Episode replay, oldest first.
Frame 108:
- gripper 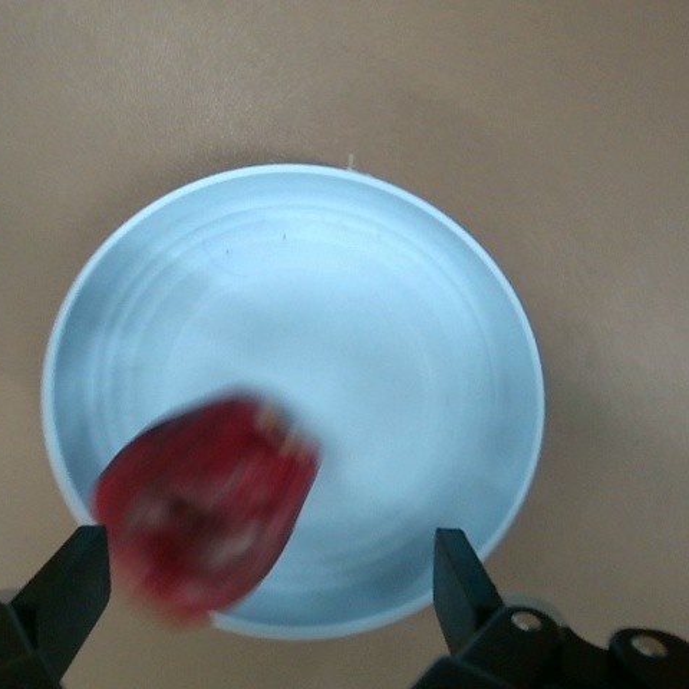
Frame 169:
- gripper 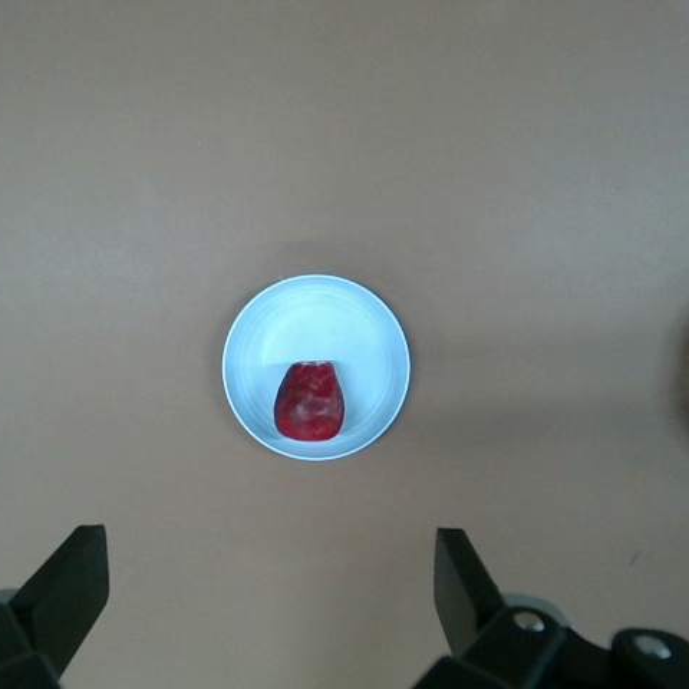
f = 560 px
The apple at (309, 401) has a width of 68 millimeters.
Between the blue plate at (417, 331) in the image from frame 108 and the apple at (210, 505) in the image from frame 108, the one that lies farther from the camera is the blue plate.
